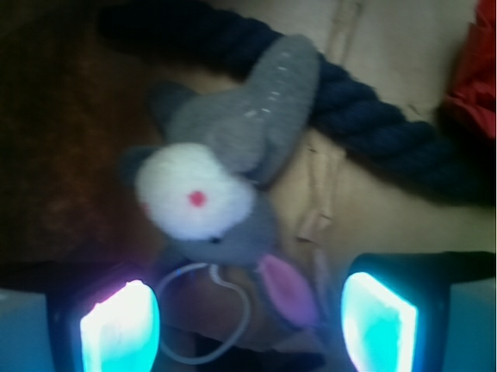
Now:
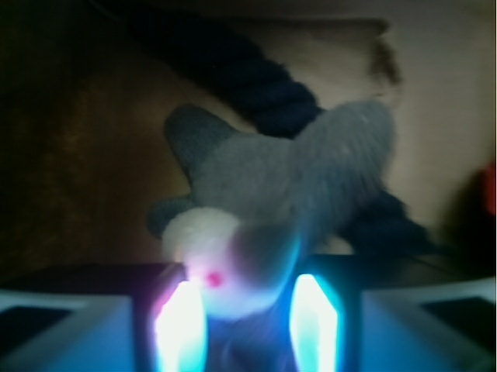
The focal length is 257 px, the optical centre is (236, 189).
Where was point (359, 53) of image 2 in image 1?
out of view
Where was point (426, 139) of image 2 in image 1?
[389, 32]
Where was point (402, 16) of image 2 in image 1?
out of view
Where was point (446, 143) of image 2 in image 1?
[406, 34]
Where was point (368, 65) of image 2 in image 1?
out of view
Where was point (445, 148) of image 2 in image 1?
[405, 38]
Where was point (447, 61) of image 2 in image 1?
out of view
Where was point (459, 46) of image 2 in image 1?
out of view
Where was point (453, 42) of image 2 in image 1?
out of view
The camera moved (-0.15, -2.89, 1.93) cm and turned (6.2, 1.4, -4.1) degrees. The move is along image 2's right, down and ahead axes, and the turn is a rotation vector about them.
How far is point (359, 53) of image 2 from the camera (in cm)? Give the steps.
Match in image 1: out of view, so can't triangulate
Depth ≈ 7.9 cm
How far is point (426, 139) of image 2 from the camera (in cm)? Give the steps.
Match in image 1: (389, 32)
Lens distortion: too large to triangulate
Depth ≈ 7.7 cm
